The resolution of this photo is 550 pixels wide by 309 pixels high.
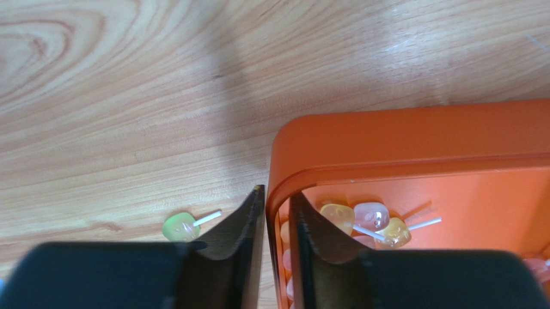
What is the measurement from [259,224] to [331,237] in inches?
1.16

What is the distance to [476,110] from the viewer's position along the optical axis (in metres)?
0.135

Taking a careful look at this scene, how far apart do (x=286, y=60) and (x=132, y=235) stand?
0.514 ft

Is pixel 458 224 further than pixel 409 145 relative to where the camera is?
Yes

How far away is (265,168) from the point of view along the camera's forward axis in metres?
0.164

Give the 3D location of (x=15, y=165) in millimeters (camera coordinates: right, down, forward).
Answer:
(-158, 5, 165)

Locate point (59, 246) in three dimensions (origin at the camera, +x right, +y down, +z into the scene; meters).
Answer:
(-0.026, 0.011, 0.033)

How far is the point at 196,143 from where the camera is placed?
15.7 cm

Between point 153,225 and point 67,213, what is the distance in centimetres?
5.6

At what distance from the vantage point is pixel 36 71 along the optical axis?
0.138m

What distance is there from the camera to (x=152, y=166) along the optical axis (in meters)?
0.164

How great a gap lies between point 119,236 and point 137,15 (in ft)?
0.474

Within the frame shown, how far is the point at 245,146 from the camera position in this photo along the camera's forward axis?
0.515 feet

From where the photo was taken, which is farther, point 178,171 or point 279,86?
point 178,171

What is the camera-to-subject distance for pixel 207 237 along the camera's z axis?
0.079 meters

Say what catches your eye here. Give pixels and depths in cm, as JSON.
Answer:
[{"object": "wooden table", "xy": [129, 97], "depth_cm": 14.4}, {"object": "orange tray", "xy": [413, 138], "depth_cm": 11.8}]

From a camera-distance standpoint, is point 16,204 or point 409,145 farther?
point 16,204

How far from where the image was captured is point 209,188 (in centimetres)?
17.1
